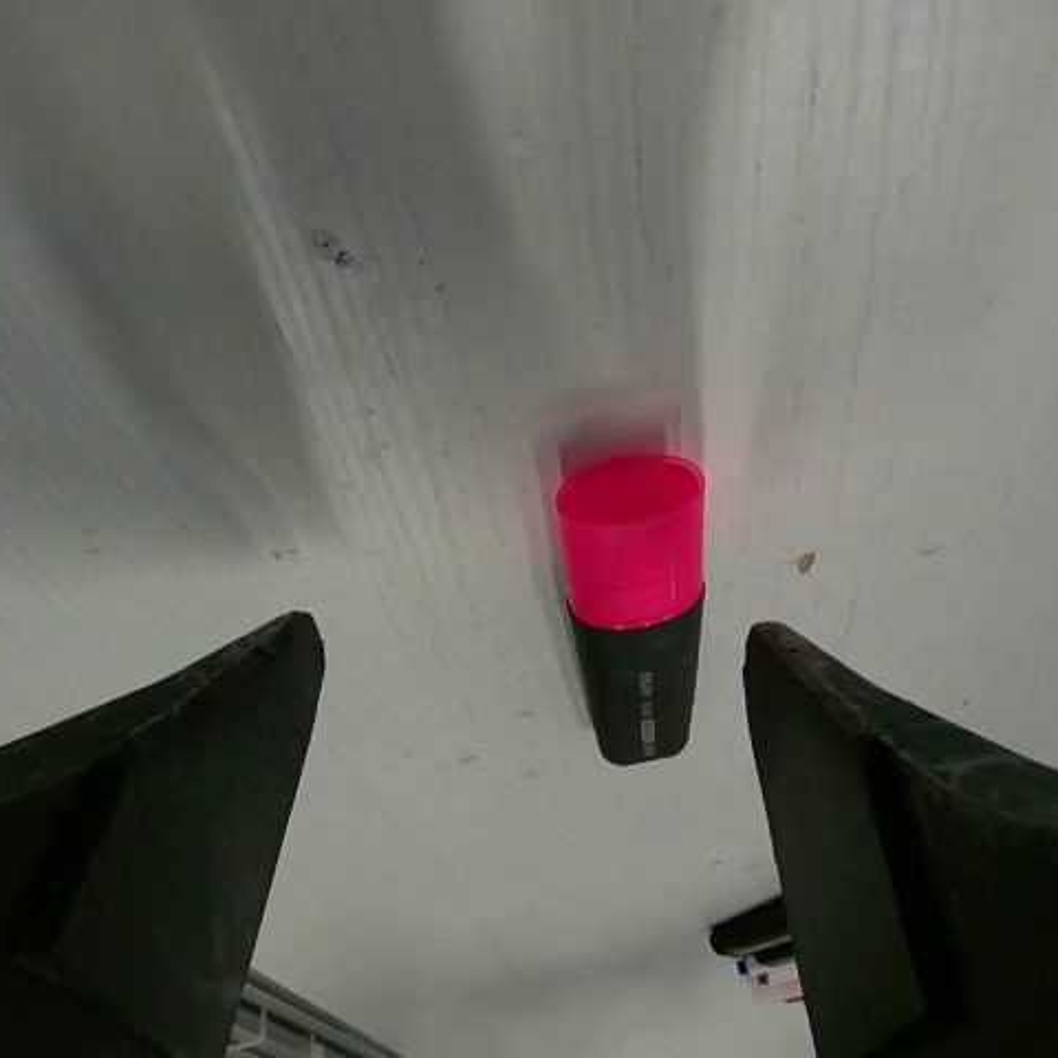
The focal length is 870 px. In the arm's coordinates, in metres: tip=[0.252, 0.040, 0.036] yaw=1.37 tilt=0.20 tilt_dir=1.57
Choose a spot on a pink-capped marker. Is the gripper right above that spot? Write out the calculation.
Pink-capped marker: pixel (631, 508)
Going straight down, the gripper lands at: (506, 528)
Offset right in the image: about 0.020 m
Offset up in the image: about 0.015 m
Image right, in the arm's axes = (cos(yaw), sin(yaw)) = (cos(1.37), sin(1.37)) = (0.199, 0.980)
Image up, in the arm's axes = (-sin(yaw), cos(yaw)) = (-0.980, 0.199)
Move = offset right * image right + offset up * image up = 0.020 * (0.199, 0.980) + 0.015 * (-0.980, 0.199) = (-0.011, 0.023) m
Target = tip + move = (0.252, 0.040) + (-0.011, 0.023) = (0.241, 0.063) m
Distance to move = sqrt((-0.011)^2 + 0.023^2) = 0.025 m
Lined up (within 0.02 m)? 0.025 >= 0.02, so no
